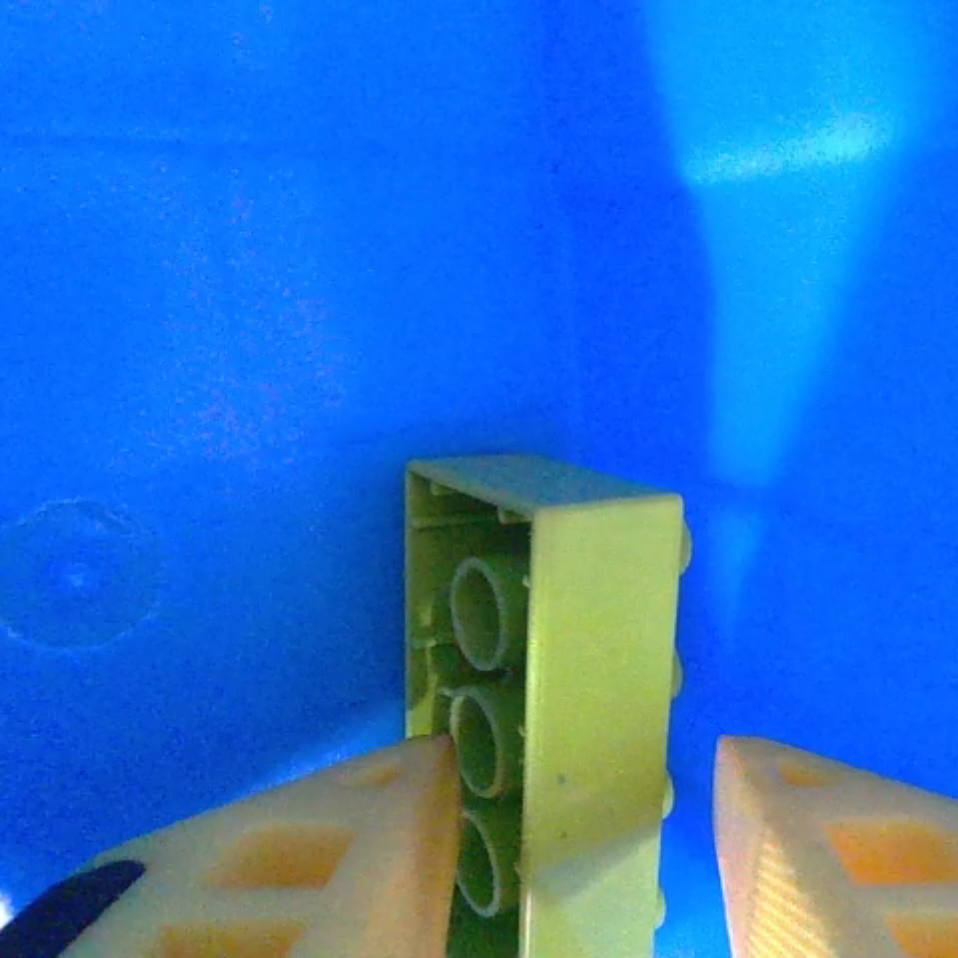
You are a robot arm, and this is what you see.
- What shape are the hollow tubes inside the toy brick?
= Round, like cylinders
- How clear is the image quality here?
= The image is somewhat grainy, with visible speckled noise across the blue background, though the main shapes are easy to make out.
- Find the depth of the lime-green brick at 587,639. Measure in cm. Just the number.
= 8.1
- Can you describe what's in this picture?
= A yellow-green toy building brick stands on its side between two pale orange gripper fingers, against a bright blue plastic surface.
